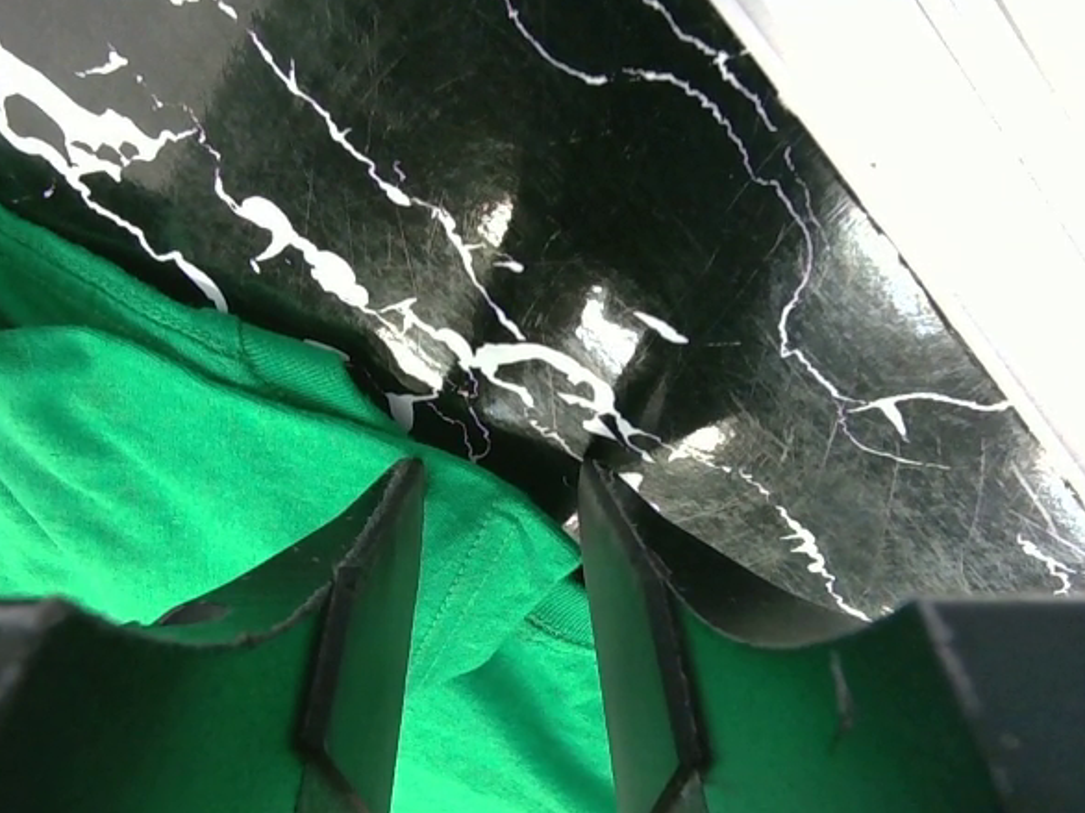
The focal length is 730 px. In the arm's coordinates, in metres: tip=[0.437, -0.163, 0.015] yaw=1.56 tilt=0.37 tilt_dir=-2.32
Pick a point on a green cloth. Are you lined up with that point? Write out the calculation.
Green cloth: pixel (150, 445)
Where the gripper would land: (500, 478)
Error right in the image ≈ -0.076 m
Error up in the image ≈ 0.002 m
Image right, in the arm's axes = (cos(yaw), sin(yaw)) = (cos(1.56), sin(1.56)) = (0.011, 1.000)
Image up, in the arm's axes = (-sin(yaw), cos(yaw)) = (-1.000, 0.011)
Move = error right × image right + error up × image up = -0.076 × (0.011, 1.000) + 0.002 × (-1.000, 0.011) = (-0.003, -0.076) m
Goal = tip + move = (0.437, -0.163) + (-0.003, -0.076) = (0.434, -0.239) m
Distance to move = √((-0.003)² + (-0.076)²) = 0.076 m
Lined up (within 0.02 m)? 0.076 ≥ 0.02, so no
